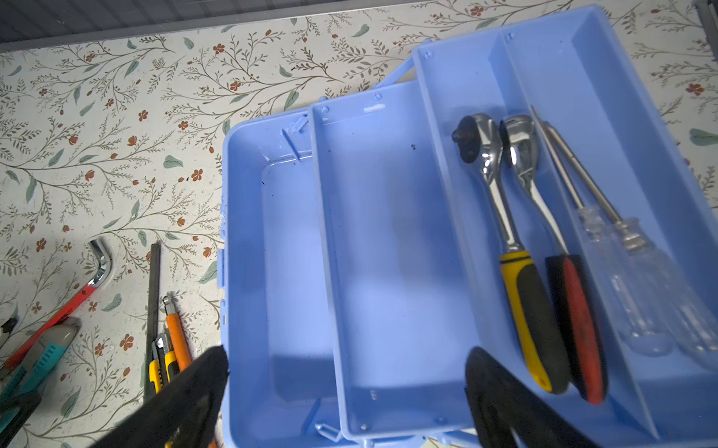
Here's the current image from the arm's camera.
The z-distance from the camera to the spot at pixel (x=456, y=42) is 18 centimeters.
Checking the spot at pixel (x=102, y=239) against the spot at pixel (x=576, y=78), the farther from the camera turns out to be the spot at pixel (x=102, y=239).
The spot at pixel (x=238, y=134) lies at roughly 25 centimeters from the camera.
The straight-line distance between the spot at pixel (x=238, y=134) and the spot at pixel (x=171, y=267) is 18 centimeters.
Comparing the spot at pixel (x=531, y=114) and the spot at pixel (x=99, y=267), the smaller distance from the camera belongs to the spot at pixel (x=531, y=114).
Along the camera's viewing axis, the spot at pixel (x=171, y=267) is 31 centimeters out.
